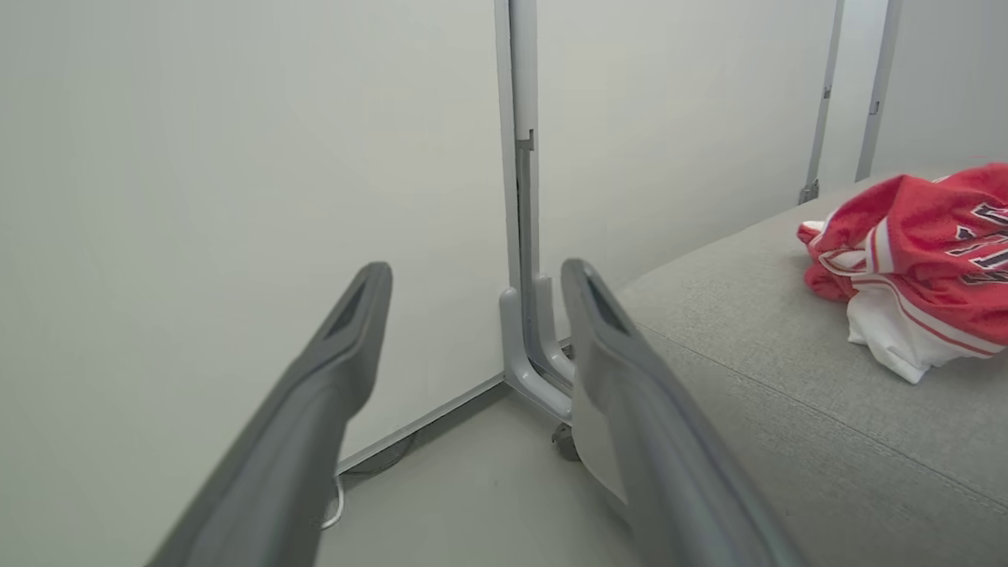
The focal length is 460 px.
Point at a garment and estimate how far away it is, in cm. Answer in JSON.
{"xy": [945, 253], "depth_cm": 33.5}
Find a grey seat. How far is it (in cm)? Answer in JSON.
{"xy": [920, 477], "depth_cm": 29.4}
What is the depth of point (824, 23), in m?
1.229
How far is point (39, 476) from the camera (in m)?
0.450
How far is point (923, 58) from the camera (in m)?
1.101
